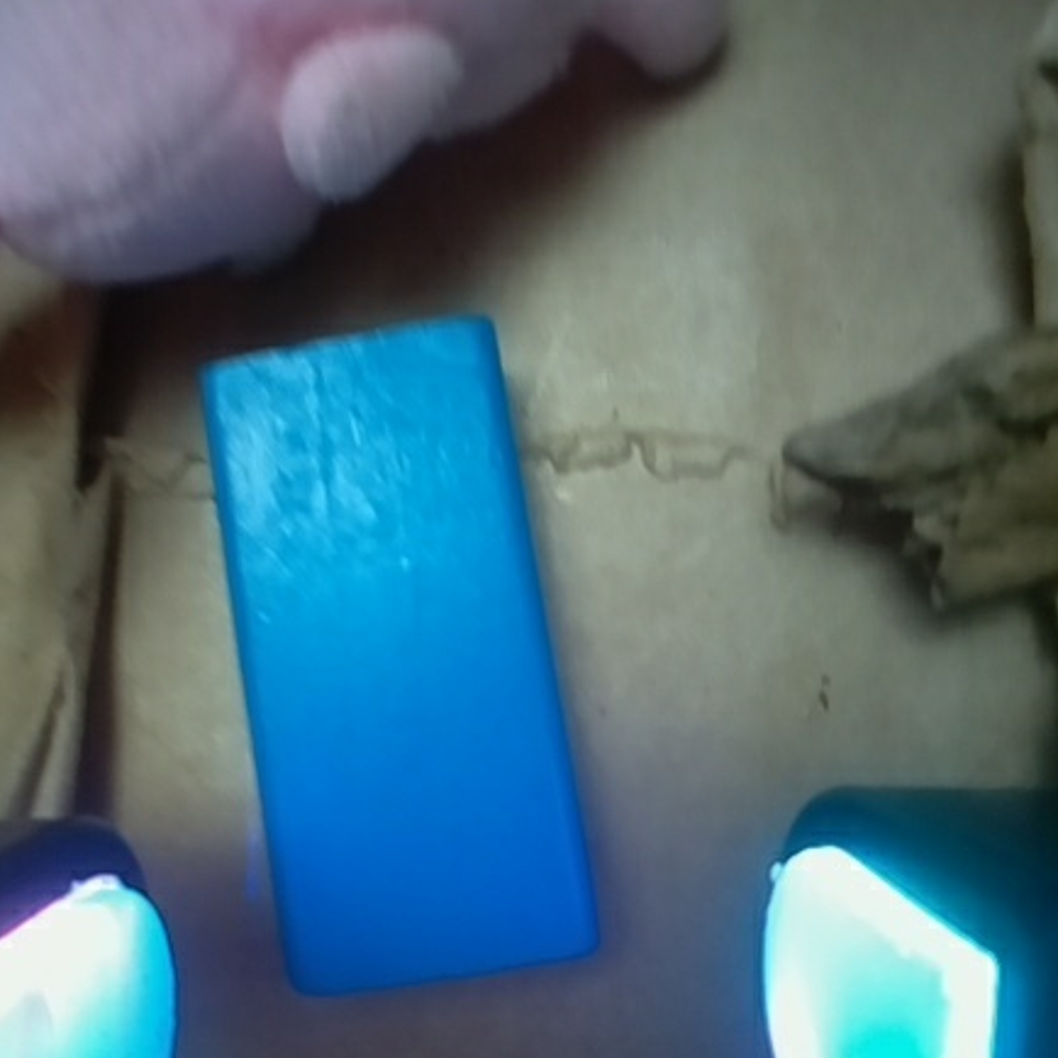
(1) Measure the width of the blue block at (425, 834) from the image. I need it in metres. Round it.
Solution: Approximately 0.03 metres.
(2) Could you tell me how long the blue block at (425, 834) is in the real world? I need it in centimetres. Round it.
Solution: Approximately 6 centimetres.
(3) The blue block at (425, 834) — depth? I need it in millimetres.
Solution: Approximately 73 millimetres.
